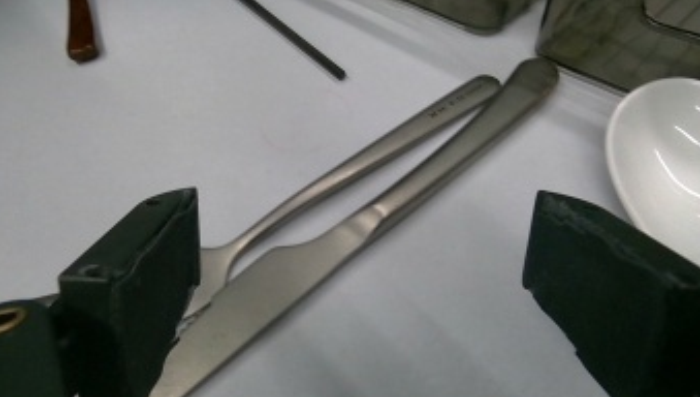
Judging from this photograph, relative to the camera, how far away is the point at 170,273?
77mm

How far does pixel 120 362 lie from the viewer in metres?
0.062

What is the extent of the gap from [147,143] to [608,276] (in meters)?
0.175

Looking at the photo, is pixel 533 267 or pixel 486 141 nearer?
pixel 533 267

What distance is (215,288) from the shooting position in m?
0.141

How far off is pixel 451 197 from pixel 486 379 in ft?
0.197

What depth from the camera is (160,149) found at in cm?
18.4

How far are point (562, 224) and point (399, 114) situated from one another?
0.359ft

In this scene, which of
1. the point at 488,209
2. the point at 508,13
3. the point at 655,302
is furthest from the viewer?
the point at 508,13

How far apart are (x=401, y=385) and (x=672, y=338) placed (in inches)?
2.84

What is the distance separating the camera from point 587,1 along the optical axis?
17.0cm

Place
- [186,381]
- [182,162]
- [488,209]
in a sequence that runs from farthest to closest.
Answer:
[182,162], [488,209], [186,381]

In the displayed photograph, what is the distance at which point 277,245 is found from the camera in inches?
5.98

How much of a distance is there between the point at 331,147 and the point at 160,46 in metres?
0.127

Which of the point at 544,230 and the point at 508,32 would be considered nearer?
the point at 544,230

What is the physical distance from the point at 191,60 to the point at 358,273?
148 millimetres

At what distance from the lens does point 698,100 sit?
15.1cm

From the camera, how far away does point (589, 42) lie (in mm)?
179

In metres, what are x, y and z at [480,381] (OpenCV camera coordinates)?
(0.034, 0.048, 0.122)

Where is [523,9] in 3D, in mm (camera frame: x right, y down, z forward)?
(83, -91, 218)

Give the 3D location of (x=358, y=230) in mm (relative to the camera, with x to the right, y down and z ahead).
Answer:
(2, 10, 150)

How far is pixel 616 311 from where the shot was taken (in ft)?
0.238

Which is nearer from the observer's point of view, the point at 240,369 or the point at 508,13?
the point at 240,369
